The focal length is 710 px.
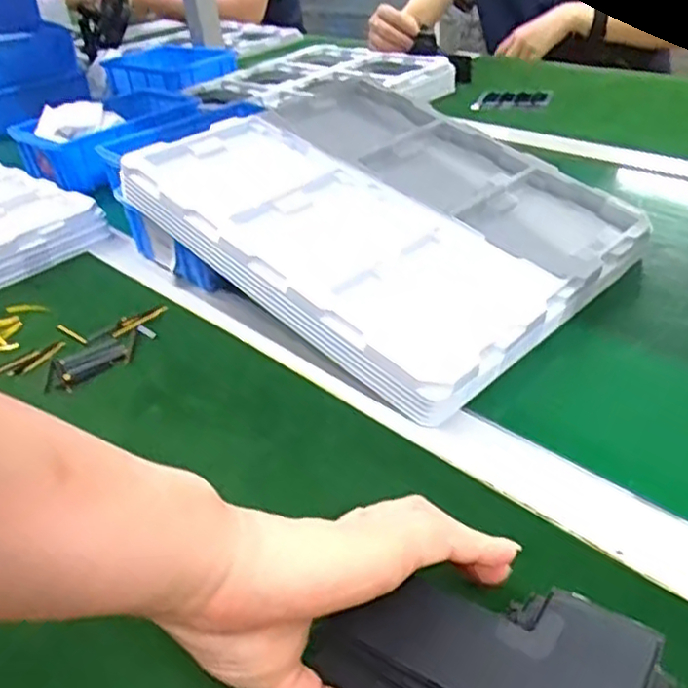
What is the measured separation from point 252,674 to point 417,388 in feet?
0.64

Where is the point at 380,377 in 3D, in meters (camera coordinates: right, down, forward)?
(0.022, 0.020, 0.422)

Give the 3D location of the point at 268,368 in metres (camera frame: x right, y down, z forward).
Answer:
(-0.053, 0.017, 0.499)

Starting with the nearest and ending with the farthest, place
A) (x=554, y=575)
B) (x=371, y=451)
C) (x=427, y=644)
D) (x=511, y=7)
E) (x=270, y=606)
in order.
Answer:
(x=270, y=606) < (x=427, y=644) < (x=554, y=575) < (x=371, y=451) < (x=511, y=7)

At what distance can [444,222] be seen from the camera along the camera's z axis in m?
0.53

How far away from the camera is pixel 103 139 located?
0.78 meters

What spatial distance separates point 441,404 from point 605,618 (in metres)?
0.16

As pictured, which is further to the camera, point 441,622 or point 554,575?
point 554,575

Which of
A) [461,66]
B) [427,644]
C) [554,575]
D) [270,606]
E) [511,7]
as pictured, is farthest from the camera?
[511,7]

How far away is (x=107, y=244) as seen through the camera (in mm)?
685

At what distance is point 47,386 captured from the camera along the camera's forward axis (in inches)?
19.11

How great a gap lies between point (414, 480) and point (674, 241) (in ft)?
1.14

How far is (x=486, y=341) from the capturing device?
0.44 m

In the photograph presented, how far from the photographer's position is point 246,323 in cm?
55.6

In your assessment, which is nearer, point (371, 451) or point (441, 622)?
point (441, 622)

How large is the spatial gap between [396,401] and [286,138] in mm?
280

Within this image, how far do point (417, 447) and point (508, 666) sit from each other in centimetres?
15.4

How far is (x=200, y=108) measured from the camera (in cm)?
87.9

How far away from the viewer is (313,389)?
0.47 m

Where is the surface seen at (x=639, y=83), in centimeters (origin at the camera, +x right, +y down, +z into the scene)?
(37.7, -33.2, 90.6)

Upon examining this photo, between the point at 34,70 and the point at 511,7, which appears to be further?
the point at 511,7

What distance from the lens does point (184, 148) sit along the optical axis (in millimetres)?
581

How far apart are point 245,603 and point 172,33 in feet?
5.06
